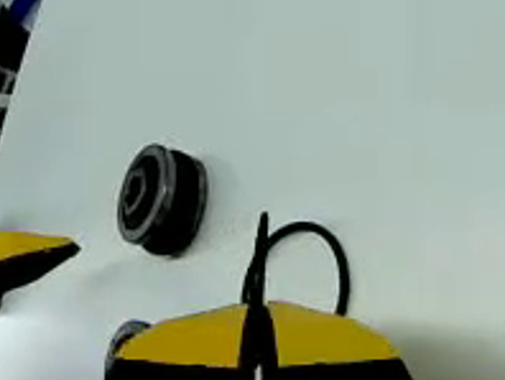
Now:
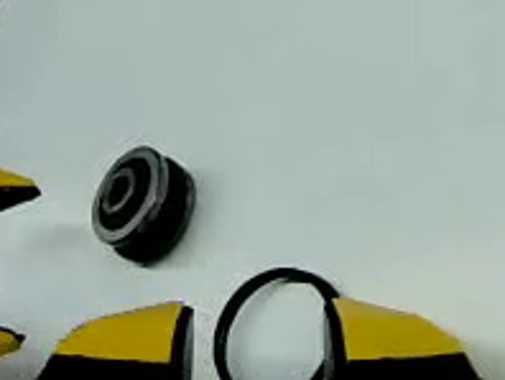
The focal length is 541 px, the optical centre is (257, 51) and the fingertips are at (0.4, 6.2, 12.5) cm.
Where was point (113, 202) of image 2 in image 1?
[131, 202]
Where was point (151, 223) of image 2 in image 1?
[168, 212]
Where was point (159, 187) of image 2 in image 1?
[168, 177]
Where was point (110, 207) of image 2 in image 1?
[130, 208]
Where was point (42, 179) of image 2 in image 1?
[79, 235]
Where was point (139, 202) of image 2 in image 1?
[152, 196]
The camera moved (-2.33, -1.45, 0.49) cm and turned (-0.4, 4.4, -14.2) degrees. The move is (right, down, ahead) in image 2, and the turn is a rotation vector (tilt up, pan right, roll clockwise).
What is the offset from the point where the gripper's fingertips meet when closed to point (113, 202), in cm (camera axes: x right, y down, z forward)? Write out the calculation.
In image 1: (131, 202)
Lens distortion: noticeable, but triangulation still works here
With the camera's turn undone = (131, 202) rotated by (0.4, -4.4, 14.2) degrees = (53, 160)
Disparity in x = 53 - 113 = -60 px
Pixels from centre = 53 - 257 = -204 px
Depth = (focal length * move right - pixels from centre * move ahead) / disparity = (541 * (-2.33) - (-204) * 0.49) / (-60) = (-1260.53 - (-99.96)) / (-60) = -1160.57 / (-60) = 19.3 cm
Right of the camera ~ -5.4 cm
Down from the camera ~ 5.7 cm
From the fingertips = (right, down, depth) - fingertips = (-5.4, 5.7, 19.3) - (0.4, 6.2, 12.5) = (-5.8, -0.5, 6.8) cm
Would the fingertips close on that exact spot? no
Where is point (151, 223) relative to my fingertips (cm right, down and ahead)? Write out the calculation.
In image 1: (168, 212)
Lens distortion: small
With the camera's turn undone = (168, 212) rotated by (0.4, -4.4, 14.2) degrees = (88, 179)
Disparity in x = 88 - 151 = -63 px
Pixels from centre = 88 - 257 = -169 px
Depth = (focal length * move right - pixels from centre * move ahead) / disparity = (541 * (-2.33) - (-169) * 0.49) / (-63) = (-1260.53 - (-82.81)) / (-63) = -1177.72 / (-63) = 18.7 cm
Right of the camera ~ -3.8 cm
Down from the camera ~ 6.2 cm
From the fingertips = (right, down, depth) - fingertips = (-3.8, 6.2, 18.7) - (0.4, 6.2, 12.5) = (-4.2, 0.0, 6.2) cm
Would the fingertips close on that exact spot? no
